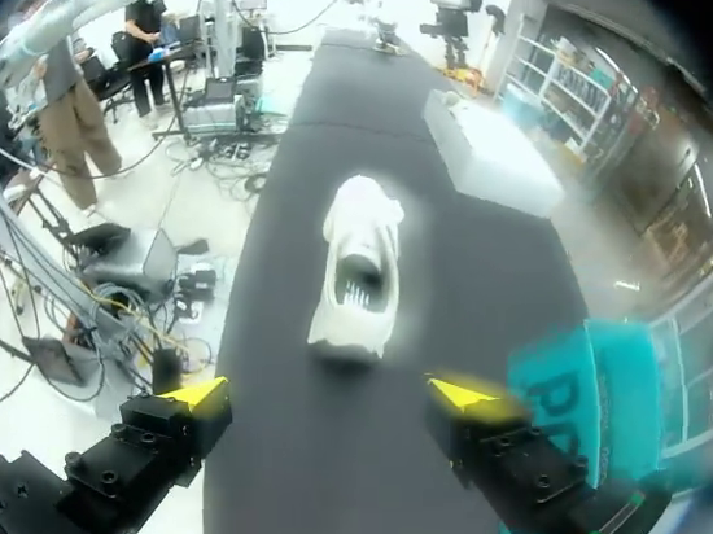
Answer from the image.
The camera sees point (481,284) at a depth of four hundred twenty-five millimetres.
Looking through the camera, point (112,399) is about five hundred thirty-nine millimetres away.
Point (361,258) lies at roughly three hundred forty millimetres from the camera.
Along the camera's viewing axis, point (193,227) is one thousand two hundred seventy-six millimetres out.
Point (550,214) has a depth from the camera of five hundred eighty-nine millimetres.
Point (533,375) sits two hundred ninety-one millimetres from the camera.
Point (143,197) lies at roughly one thousand three hundred fifty millimetres from the camera.
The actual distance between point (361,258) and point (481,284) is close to two hundred twenty-five millimetres.
